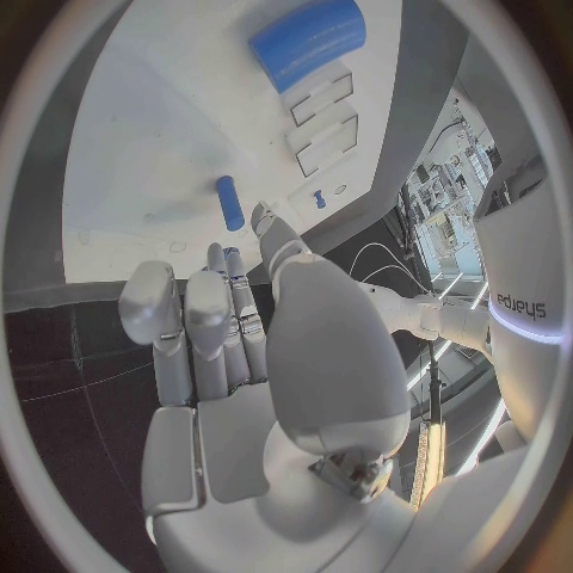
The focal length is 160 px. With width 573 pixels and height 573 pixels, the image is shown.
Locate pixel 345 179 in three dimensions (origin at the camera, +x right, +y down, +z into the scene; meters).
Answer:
(0.107, -0.139, 0.230)

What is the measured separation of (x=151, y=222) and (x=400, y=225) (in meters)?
0.91

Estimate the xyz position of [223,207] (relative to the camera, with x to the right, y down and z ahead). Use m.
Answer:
(-0.049, -0.054, 0.126)

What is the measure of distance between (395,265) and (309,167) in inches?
28.62

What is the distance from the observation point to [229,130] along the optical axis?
100 millimetres

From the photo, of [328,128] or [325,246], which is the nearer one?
[328,128]

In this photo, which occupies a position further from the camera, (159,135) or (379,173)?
(379,173)

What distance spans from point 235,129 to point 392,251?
0.79 metres

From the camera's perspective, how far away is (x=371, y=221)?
0.59m

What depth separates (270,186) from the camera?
18.2 centimetres

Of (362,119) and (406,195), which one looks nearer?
(362,119)

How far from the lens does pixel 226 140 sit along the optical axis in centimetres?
10.5

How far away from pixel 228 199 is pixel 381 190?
397 mm

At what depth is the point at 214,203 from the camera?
160mm

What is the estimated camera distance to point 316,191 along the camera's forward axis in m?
0.22

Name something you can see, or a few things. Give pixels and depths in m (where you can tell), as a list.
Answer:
- thick blue cylinder [308,41]
- peg [229,203]: 0.125 m

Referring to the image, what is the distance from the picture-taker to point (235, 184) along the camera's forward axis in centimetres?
15.3

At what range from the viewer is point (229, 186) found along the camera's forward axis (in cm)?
12.9
